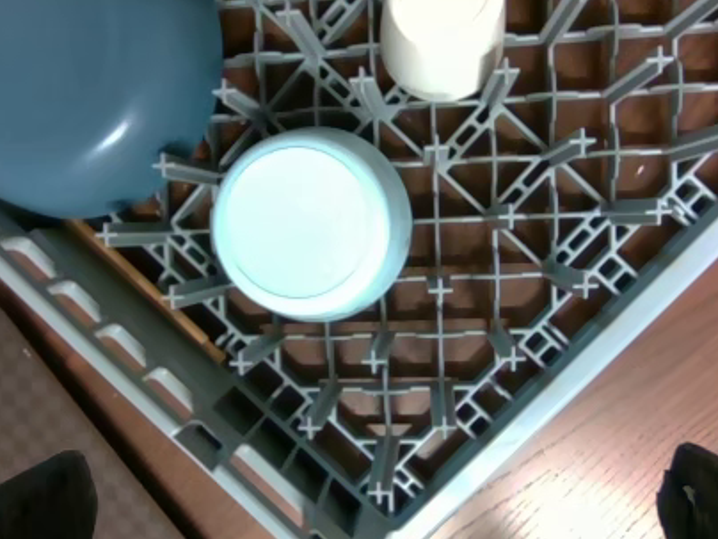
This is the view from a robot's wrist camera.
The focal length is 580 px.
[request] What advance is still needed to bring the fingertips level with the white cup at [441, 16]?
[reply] 0.239 metres
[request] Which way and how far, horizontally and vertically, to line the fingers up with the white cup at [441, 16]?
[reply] 0.034 metres to the right / 0.075 metres up
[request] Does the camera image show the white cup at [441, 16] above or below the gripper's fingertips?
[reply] above
